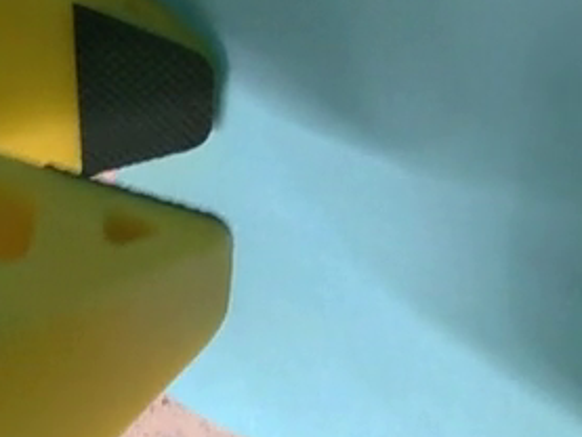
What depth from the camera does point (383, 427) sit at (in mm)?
127

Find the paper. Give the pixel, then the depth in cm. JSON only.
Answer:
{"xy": [410, 129], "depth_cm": 10.3}

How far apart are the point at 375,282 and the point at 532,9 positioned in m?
0.045

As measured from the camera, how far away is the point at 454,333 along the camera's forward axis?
111mm

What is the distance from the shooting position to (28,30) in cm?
11.2

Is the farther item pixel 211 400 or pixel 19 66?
pixel 211 400

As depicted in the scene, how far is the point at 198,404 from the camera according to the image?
159 mm

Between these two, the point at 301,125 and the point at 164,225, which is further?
the point at 301,125

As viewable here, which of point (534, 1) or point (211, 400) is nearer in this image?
point (534, 1)

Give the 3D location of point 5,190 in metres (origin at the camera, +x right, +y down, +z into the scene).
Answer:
(-0.026, -0.003, 0.076)

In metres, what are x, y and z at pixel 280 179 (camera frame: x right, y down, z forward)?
(-0.002, -0.006, 0.122)

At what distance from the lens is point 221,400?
0.501 ft

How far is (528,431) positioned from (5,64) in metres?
0.087

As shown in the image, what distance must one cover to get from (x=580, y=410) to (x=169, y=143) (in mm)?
69

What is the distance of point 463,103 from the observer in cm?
9.7

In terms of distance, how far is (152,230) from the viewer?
0.083 metres

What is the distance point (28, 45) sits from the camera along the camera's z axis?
0.371ft
